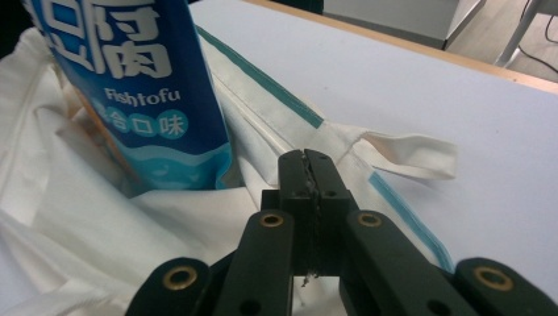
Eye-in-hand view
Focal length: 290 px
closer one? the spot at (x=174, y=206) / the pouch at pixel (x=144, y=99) the pouch at pixel (x=144, y=99)
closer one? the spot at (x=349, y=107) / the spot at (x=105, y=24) the spot at (x=105, y=24)
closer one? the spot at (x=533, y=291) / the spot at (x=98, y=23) the spot at (x=533, y=291)
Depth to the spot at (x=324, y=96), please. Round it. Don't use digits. thirty-one centimetres
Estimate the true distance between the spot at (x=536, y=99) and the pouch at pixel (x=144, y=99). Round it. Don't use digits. thirty-six centimetres
